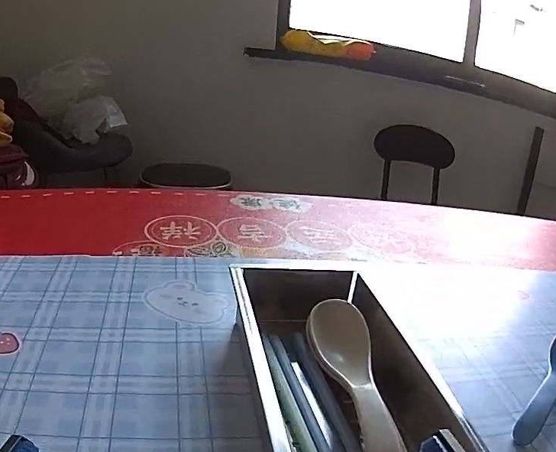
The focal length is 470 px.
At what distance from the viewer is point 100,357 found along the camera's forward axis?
262mm

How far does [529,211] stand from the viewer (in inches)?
62.49

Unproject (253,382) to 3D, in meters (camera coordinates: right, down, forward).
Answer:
(-0.013, 0.083, 0.243)

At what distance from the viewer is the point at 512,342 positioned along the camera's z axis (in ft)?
1.114

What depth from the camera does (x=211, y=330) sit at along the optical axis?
0.306 metres

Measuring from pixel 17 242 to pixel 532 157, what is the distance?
163.2 cm

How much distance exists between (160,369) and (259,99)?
110.2 centimetres

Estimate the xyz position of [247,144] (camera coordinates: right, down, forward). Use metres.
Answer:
(-0.081, -0.229, 1.303)

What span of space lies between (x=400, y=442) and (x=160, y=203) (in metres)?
0.412

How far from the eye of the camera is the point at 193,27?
3.844ft

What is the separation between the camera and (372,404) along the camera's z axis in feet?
0.705

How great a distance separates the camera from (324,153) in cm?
135.8

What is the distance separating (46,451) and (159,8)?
118.9cm

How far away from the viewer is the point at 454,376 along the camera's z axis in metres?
0.288

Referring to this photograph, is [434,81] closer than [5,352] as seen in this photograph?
No

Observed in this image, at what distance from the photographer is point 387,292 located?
39.2 cm

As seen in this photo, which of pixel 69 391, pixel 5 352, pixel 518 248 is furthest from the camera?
pixel 518 248

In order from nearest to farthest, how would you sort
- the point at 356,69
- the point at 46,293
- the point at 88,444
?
the point at 88,444
the point at 46,293
the point at 356,69

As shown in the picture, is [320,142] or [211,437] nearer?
[211,437]

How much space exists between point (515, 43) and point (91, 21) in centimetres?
143.9

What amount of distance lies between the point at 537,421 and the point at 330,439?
5.07 inches

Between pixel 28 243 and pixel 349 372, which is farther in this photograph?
pixel 28 243

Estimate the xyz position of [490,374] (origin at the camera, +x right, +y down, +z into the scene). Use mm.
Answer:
(152, 97, 295)
